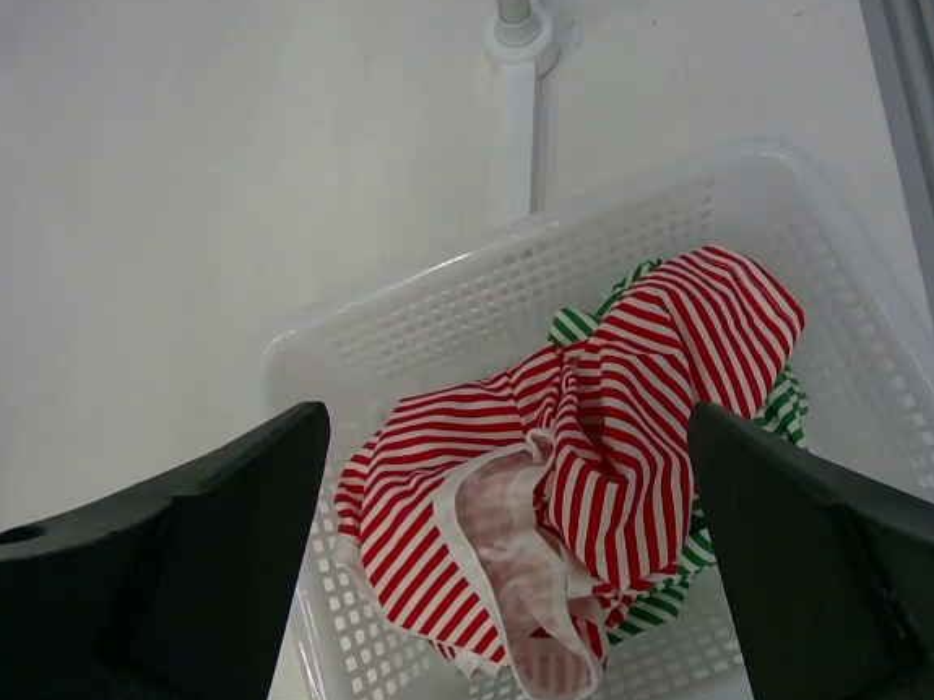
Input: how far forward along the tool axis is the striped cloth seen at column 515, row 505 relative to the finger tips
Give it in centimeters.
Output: Around 5.4 cm forward.
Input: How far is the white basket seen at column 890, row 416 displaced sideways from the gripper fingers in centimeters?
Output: Just about 20.7 cm right.
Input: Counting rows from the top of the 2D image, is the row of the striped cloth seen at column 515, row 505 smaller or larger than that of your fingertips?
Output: The row number is larger for the striped cloth seen at column 515, row 505.
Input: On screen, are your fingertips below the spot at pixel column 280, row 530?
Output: No.
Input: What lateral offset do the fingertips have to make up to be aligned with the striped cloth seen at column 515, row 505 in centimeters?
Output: Probably 0.3 cm right.
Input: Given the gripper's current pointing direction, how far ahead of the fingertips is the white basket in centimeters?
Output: Something like 10.5 cm.
